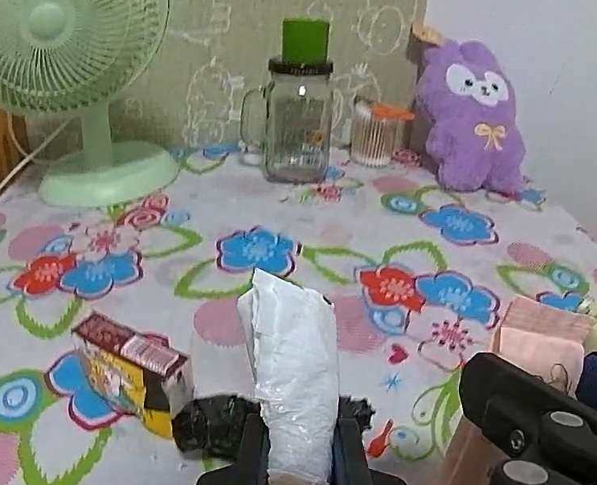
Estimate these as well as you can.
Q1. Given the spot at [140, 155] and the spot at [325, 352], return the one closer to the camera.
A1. spot at [325, 352]

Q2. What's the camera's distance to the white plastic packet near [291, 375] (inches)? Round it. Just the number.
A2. 4

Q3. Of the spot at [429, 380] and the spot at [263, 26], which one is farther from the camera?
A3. spot at [263, 26]

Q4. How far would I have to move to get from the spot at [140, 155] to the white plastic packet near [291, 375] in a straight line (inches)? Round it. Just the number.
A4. 21

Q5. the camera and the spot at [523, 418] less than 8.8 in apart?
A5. yes

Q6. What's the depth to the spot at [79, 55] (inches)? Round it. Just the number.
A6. 16

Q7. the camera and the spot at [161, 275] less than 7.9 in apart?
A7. no

